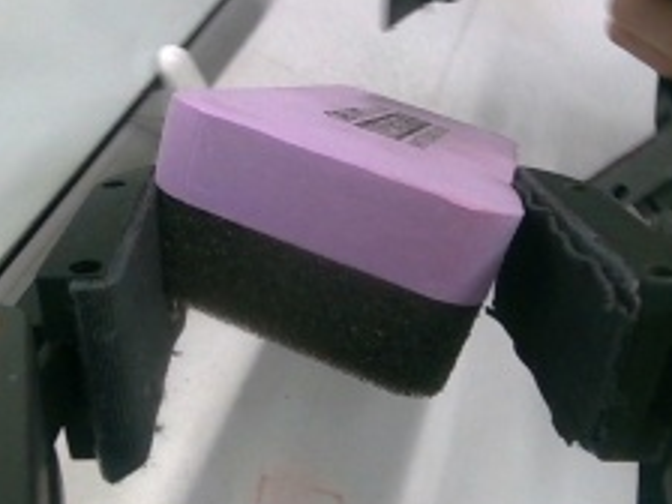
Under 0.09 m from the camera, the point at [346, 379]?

Nope

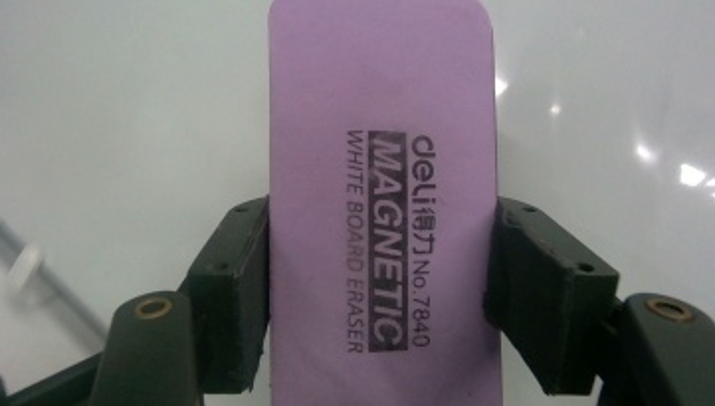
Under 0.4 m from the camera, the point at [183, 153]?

Yep

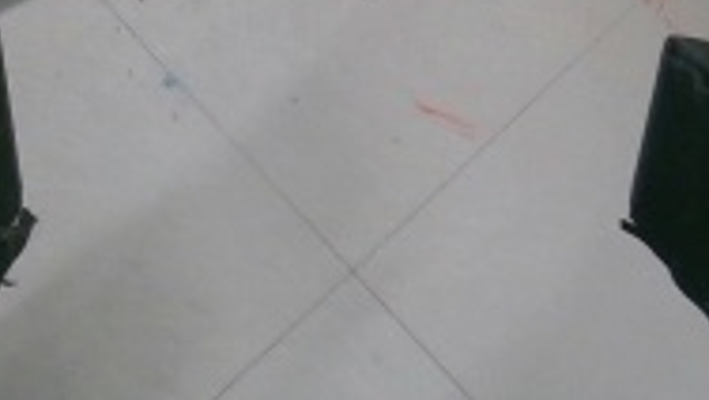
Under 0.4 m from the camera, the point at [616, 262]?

Yep

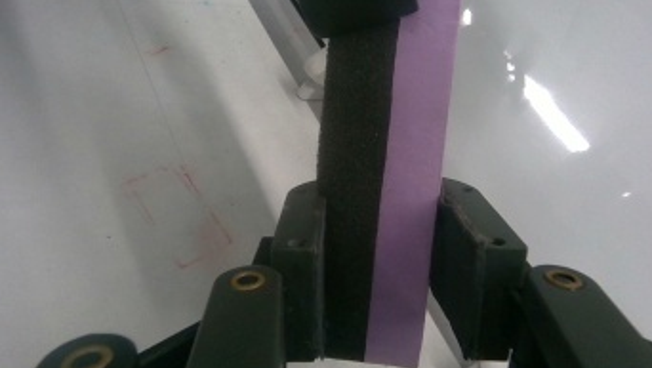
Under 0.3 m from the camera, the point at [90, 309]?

Yep

